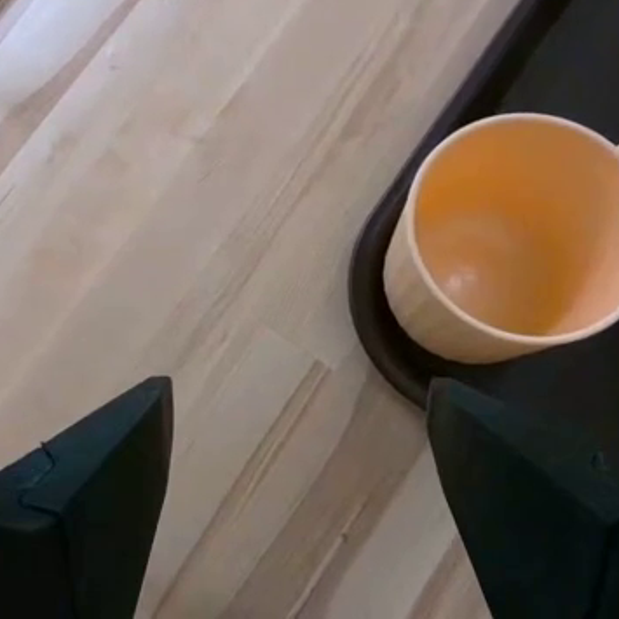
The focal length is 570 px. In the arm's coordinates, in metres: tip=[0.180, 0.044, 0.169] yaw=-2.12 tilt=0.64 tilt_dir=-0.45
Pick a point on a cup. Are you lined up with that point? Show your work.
Cup: pixel (523, 251)
Going straight down, the gripper lands at: (307, 449)
Gap right in the picture ≈ 0.107 m
Gap up in the picture ≈ 0.091 m
Picture right, in the arm's axes = (cos(yaw), sin(yaw)) = (cos(-2.12), sin(-2.12)) = (-0.522, -0.853)
Picture up, in the arm's axes = (-sin(yaw), cos(yaw)) = (0.853, -0.522)
Move = gap right * picture right + gap up * picture up = 0.107 * (-0.522, -0.853) + 0.091 * (0.853, -0.522) = (0.022, -0.139) m
New position = tip + move = (0.180, 0.044) + (0.022, -0.139) = (0.202, -0.095) m
Distance to move = sqrt(0.022^2 + (-0.139)^2) = 0.141 m
Lined up (within 0.02 m)? 0.141 >= 0.02, so no
